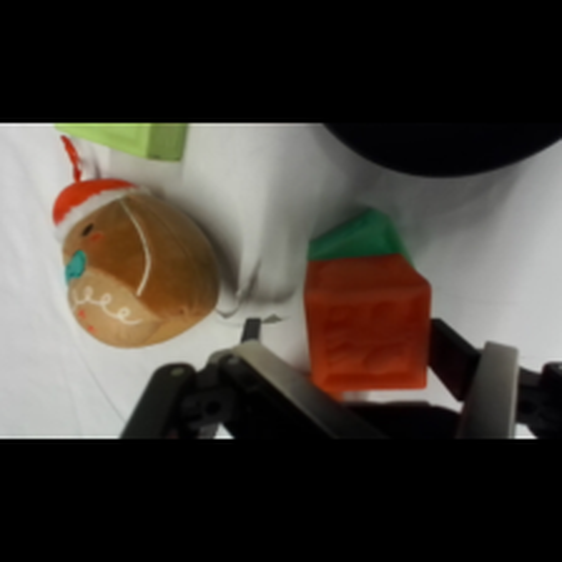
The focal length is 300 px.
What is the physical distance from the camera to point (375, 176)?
0.214m

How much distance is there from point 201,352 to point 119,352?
0.079 meters

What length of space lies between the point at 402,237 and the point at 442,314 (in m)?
0.072

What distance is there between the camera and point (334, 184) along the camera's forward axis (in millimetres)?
218

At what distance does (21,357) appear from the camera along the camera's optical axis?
290mm

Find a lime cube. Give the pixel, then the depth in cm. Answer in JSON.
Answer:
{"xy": [164, 139], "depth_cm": 18.9}

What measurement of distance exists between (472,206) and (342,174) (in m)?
0.095

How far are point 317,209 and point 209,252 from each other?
0.282 ft

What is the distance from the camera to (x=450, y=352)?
0.121m

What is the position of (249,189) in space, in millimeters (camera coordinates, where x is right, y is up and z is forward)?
(-24, 71, 224)

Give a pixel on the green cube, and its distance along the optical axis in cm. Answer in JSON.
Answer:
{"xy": [365, 234], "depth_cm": 17.6}

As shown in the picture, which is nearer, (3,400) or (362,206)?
(362,206)

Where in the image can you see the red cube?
(367,324)

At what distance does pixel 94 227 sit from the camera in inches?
6.85

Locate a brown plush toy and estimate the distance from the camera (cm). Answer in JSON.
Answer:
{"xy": [131, 267], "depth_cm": 16.3}

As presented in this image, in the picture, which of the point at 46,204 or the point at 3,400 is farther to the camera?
the point at 3,400

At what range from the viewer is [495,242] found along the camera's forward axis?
22.1cm

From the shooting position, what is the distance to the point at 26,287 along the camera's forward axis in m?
0.266

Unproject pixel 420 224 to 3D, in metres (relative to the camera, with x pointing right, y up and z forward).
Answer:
(0.101, 0.044, 0.221)

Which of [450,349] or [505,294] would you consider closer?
[450,349]

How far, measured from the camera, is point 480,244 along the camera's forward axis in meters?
0.222
